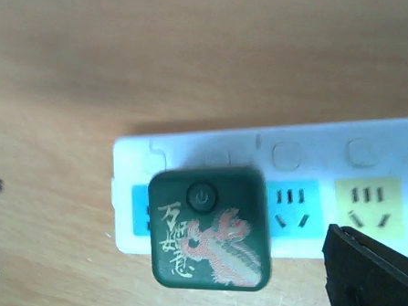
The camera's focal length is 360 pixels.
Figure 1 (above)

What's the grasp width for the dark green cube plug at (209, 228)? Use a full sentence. The physical width of the dark green cube plug at (209, 228) comes out to 56 mm.
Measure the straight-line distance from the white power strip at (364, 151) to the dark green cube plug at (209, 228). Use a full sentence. The distance of the white power strip at (364, 151) from the dark green cube plug at (209, 228) is about 107 mm.
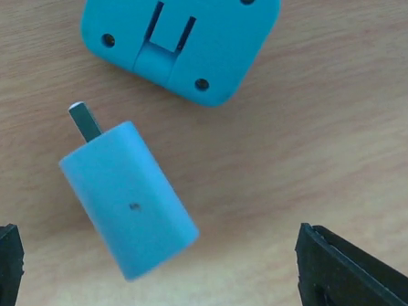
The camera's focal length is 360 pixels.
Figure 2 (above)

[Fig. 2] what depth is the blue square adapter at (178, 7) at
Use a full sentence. Looking through the camera, the blue square adapter at (178, 7) is about 124 mm away.
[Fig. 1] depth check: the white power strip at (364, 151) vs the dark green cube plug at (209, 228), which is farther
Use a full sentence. In terms of distance to the camera, between the white power strip at (364, 151) and the dark green cube plug at (209, 228) the larger belongs to the white power strip.
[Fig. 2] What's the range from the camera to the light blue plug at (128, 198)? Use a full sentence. From where the picture was taken, the light blue plug at (128, 198) is about 105 mm away.
